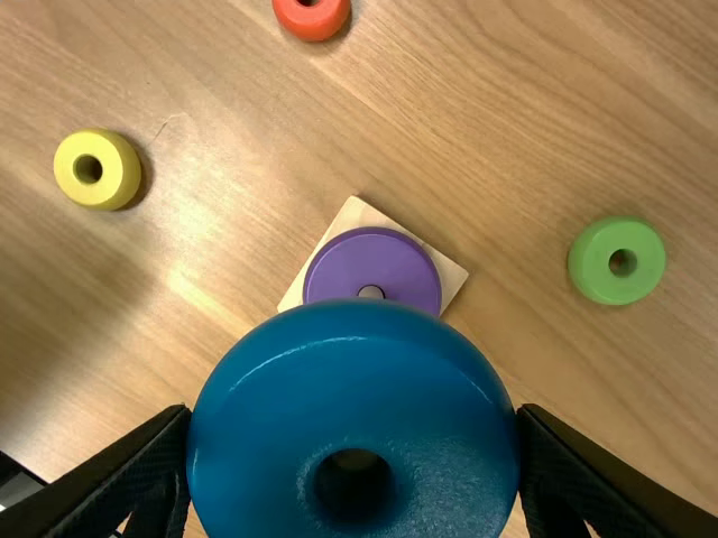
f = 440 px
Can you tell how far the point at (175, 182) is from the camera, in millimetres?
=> 273 mm
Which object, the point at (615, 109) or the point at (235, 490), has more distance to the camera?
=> The point at (615, 109)
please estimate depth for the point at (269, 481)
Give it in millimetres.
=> 81 mm
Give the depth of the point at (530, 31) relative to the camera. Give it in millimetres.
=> 251 mm
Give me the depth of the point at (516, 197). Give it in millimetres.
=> 266 mm
